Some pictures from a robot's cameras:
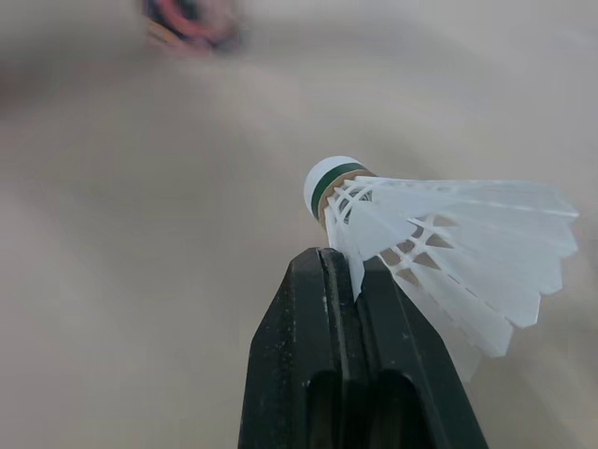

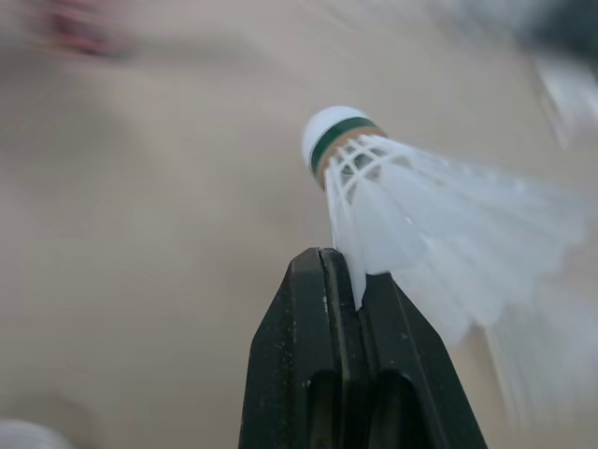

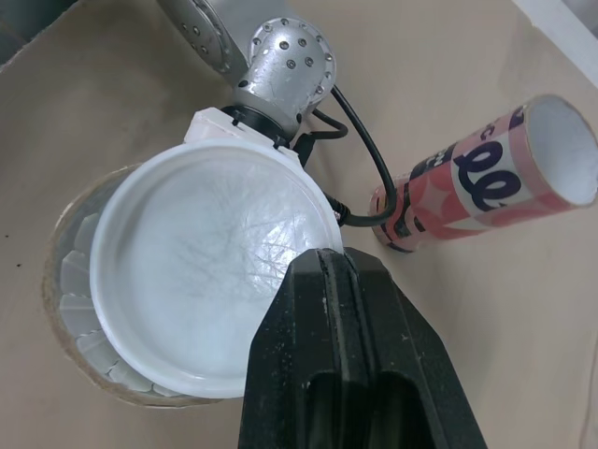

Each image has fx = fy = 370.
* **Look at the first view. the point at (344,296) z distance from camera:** 6.8 cm
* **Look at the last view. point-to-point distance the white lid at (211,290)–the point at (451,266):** 26.9 cm
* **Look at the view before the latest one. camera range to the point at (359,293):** 6.8 cm
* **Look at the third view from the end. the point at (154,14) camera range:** 22.0 cm
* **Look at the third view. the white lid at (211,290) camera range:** 10.6 cm
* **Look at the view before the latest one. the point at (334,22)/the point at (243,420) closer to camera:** the point at (243,420)
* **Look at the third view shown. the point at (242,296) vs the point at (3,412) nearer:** the point at (242,296)
